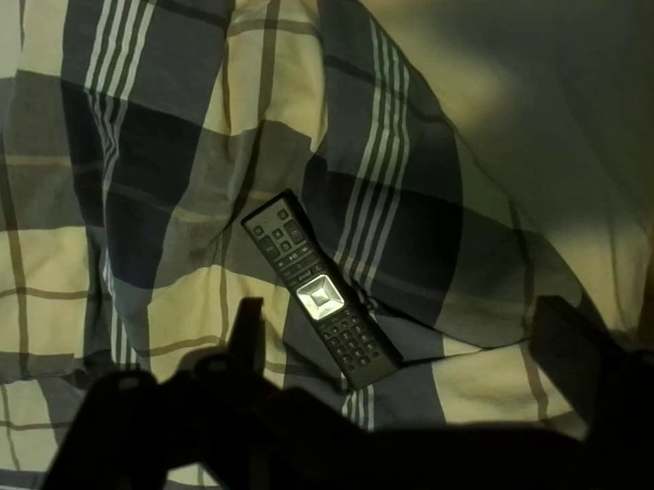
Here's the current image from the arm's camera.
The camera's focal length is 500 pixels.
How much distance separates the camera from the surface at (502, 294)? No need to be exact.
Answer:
42 cm.
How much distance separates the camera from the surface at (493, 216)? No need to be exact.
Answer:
44 cm.
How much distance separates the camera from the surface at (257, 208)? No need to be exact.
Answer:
43 cm.
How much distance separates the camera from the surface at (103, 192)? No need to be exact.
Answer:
40 cm.
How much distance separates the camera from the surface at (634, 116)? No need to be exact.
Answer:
46 cm.
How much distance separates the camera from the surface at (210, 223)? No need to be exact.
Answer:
41 cm.
